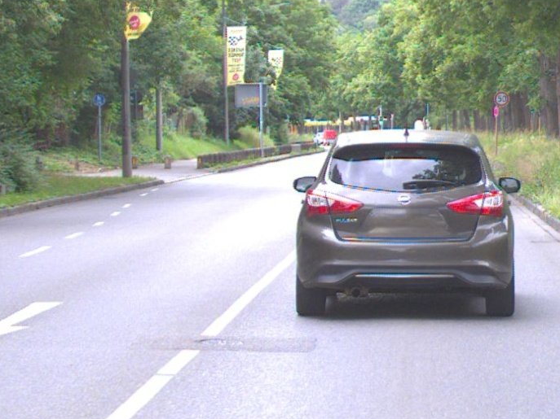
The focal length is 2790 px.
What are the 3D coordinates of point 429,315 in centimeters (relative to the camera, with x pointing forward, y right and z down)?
(2250, 120, 85)

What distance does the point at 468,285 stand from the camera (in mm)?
21346

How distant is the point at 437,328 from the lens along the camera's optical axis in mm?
21134

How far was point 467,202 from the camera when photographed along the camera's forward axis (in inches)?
845

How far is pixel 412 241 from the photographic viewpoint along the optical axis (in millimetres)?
21235

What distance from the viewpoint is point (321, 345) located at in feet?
63.9

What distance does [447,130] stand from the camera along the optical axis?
2265cm

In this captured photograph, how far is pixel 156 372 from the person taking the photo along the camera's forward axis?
17.3 m

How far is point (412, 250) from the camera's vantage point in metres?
21.3

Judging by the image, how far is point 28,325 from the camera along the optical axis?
2131 cm
